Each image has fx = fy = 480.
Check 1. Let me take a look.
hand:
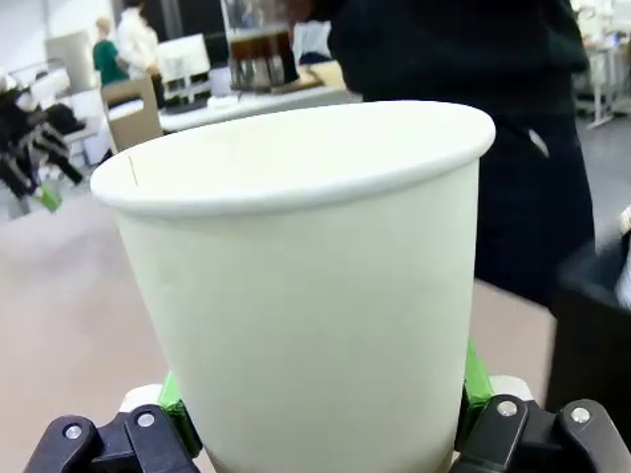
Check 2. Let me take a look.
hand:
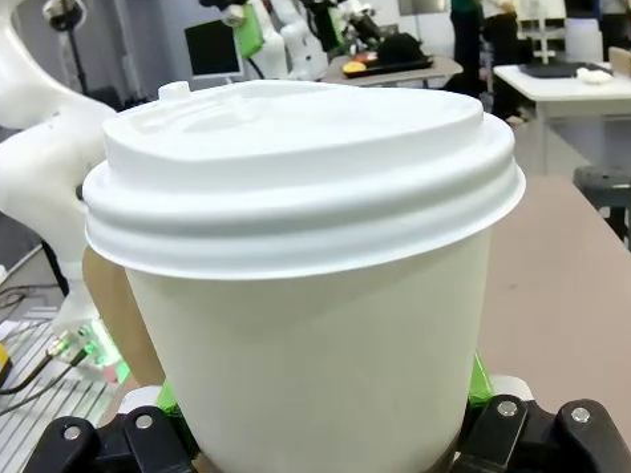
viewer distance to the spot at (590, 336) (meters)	0.418
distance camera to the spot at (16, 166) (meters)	0.546
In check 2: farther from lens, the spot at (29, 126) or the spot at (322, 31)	spot at (29, 126)
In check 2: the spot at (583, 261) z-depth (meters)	0.533
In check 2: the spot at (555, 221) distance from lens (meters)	0.632
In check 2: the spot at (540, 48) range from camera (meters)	4.227
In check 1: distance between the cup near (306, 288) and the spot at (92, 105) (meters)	6.278
